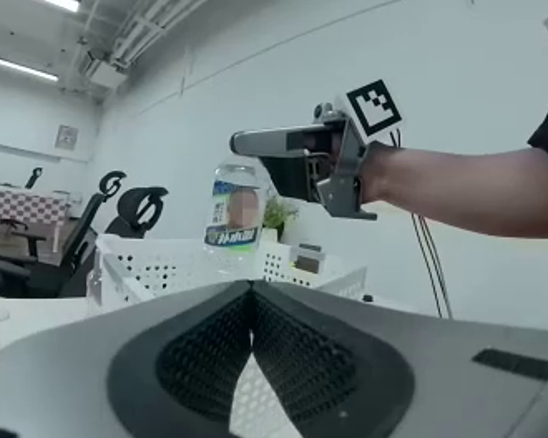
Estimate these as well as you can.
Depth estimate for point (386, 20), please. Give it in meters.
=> Approximately 1.014 m
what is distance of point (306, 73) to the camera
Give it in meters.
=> Approximately 1.355 m
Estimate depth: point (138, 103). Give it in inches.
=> Approximately 125.7 in
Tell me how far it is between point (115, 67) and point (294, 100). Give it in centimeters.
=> Approximately 346.0 cm
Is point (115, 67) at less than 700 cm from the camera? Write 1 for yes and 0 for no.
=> 1
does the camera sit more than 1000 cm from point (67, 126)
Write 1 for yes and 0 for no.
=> 0
